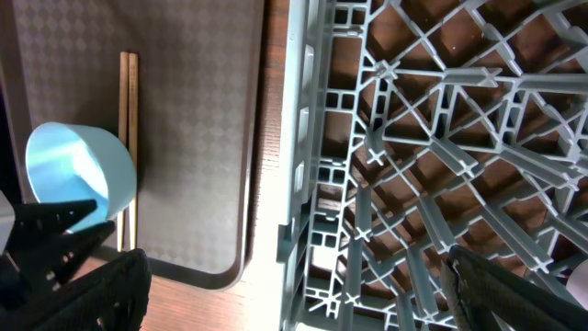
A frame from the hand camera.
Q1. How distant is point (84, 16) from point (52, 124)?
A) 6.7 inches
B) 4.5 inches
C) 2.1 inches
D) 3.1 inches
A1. B

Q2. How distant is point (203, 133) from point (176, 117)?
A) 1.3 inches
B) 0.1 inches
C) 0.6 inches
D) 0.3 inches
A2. A

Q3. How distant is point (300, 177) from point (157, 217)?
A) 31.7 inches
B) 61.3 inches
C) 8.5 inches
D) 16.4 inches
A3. C

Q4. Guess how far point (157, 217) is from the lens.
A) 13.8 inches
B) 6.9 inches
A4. A

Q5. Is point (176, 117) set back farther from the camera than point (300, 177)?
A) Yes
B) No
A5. A

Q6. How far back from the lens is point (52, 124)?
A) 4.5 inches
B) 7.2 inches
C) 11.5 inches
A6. C

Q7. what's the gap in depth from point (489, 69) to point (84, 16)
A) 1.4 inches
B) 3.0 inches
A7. B

